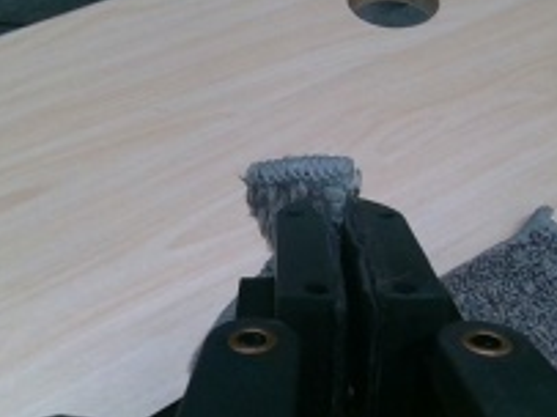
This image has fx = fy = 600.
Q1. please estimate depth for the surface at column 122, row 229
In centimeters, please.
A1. 24.1 cm

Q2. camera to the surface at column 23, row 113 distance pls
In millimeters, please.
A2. 282 mm

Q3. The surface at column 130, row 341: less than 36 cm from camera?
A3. yes

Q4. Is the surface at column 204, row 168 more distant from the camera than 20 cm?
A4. yes

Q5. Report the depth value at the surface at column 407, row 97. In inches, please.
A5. 11.1 in

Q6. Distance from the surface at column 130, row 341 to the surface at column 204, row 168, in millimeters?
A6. 83 mm

